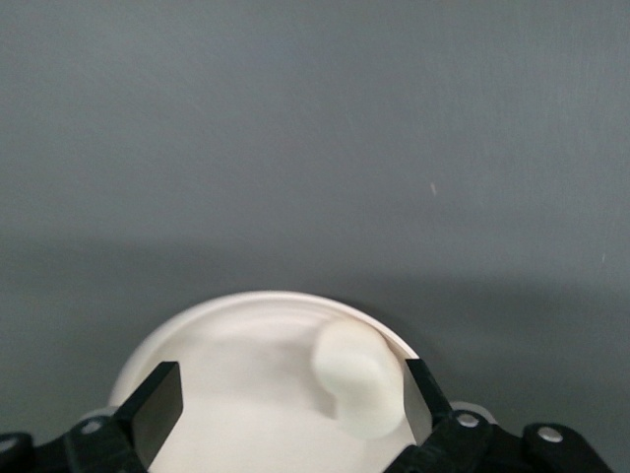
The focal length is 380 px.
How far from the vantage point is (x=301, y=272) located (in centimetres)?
23.1

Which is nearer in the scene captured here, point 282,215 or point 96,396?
point 282,215

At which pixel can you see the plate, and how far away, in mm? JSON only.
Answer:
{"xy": [246, 395], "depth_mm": 241}

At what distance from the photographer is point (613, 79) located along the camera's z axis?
7.96 inches

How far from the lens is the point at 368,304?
23.2cm

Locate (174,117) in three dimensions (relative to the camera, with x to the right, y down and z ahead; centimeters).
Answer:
(-8.2, -7.0, 21.8)

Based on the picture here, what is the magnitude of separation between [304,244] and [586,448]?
161 mm

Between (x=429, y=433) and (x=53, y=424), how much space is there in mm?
268

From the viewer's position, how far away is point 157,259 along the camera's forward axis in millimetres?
234

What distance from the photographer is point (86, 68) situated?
21.5 cm

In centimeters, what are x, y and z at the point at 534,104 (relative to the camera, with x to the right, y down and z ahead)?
(11.8, -7.4, 20.6)

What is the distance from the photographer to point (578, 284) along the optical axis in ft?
0.730

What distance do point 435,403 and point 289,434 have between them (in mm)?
158

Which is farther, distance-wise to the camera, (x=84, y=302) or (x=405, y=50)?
(x=84, y=302)

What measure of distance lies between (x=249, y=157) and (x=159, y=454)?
197 mm

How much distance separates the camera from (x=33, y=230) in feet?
0.767

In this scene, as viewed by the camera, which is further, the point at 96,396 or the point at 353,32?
the point at 96,396

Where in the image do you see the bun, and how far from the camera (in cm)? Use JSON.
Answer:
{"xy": [356, 379], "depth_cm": 20.5}

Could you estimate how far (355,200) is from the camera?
8.70 inches
